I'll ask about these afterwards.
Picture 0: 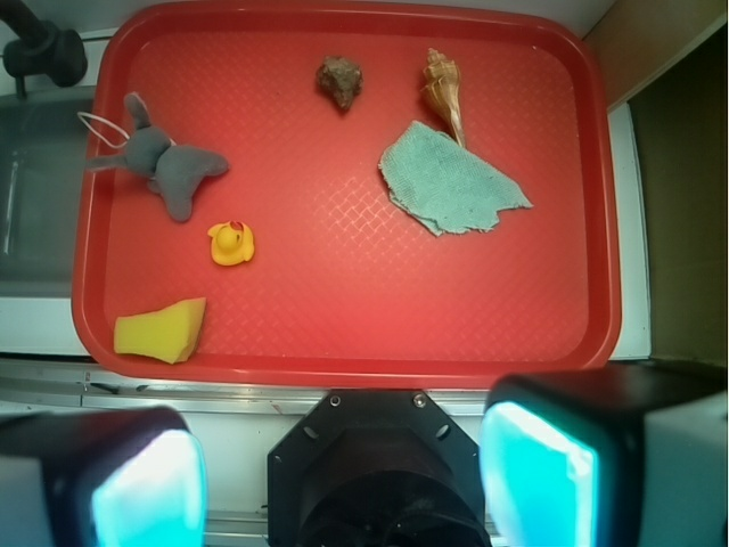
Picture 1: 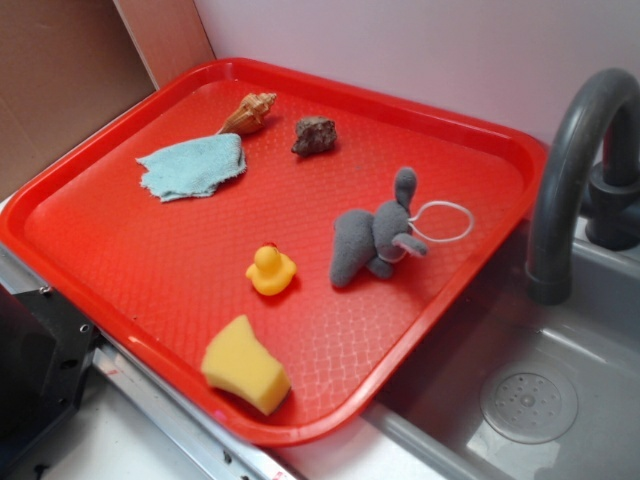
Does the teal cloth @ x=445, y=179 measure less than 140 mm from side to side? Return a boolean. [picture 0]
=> True
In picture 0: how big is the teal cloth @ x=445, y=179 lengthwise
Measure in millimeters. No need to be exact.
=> 101 mm
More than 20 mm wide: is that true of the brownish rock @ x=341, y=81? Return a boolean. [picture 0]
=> True
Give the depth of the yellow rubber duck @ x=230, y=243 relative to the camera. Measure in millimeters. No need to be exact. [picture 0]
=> 262 mm
